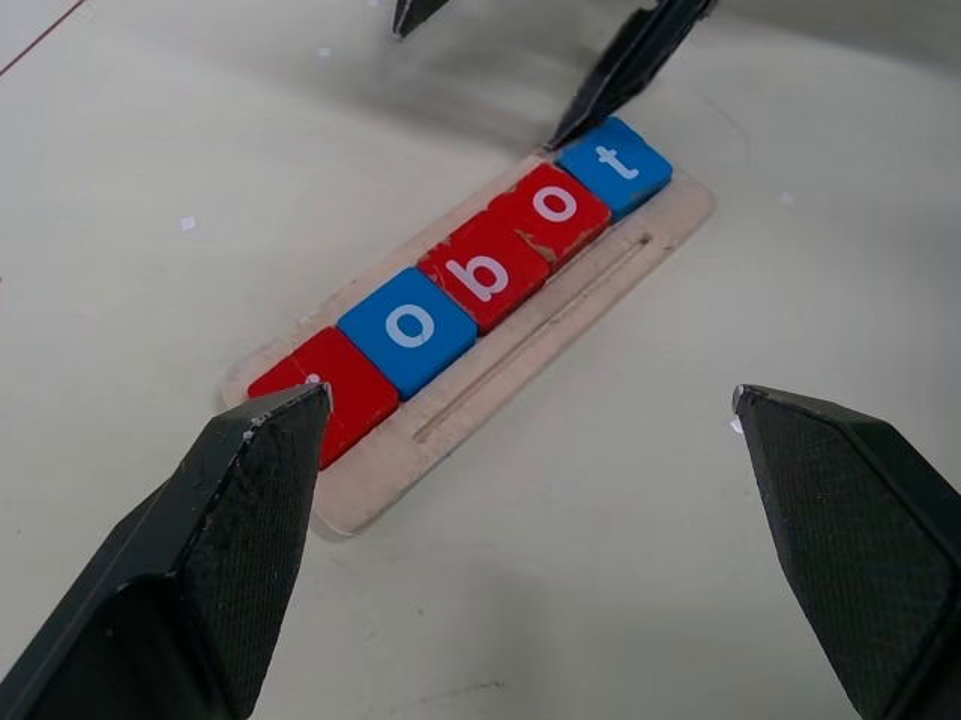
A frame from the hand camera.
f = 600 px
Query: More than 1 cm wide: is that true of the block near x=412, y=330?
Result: yes
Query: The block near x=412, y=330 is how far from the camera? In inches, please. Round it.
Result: 7
